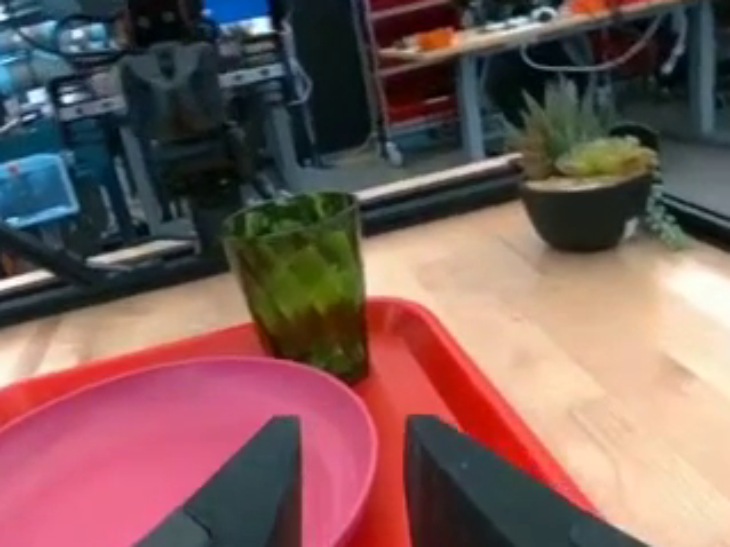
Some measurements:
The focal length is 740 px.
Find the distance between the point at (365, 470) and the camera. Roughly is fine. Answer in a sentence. The camera is 0.35 meters from the point at (365, 470).
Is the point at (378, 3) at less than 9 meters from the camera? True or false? true
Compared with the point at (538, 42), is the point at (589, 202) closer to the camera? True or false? true
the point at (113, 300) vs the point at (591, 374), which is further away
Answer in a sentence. The point at (113, 300) is further.
